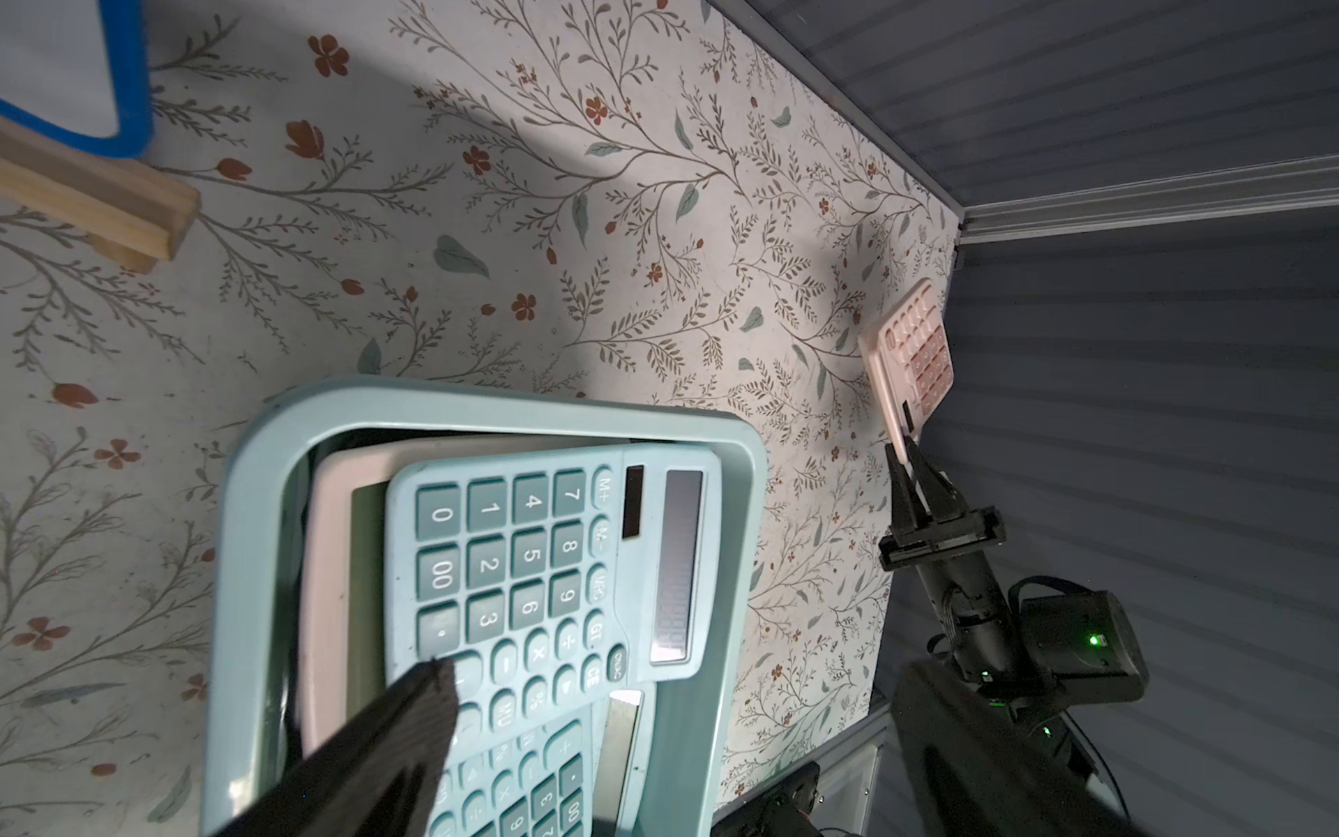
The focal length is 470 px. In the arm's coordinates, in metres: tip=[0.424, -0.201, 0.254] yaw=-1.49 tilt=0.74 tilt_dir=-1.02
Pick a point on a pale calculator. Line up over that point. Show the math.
Pale calculator: pixel (339, 552)
Where the gripper would land: (487, 524)
Error right in the picture: about -0.045 m
Error up in the picture: about 0.002 m
Picture right, in the arm's axes = (cos(yaw), sin(yaw)) = (cos(-1.49), sin(-1.49)) = (0.081, -0.997)
Picture up, in the arm's axes = (-sin(yaw), cos(yaw)) = (0.997, 0.081)
Move = error right * picture right + error up * picture up = -0.045 * (0.081, -0.997) + 0.002 * (0.997, 0.081) = (-0.002, 0.045) m
New position = tip + move = (0.424, -0.201) + (-0.002, 0.045) = (0.422, -0.156) m
Length of the move = sqrt((-0.002)^2 + 0.045^2) = 0.045 m
Lined up before the move (within 0.02 m)? 0.045 >= 0.02, so no
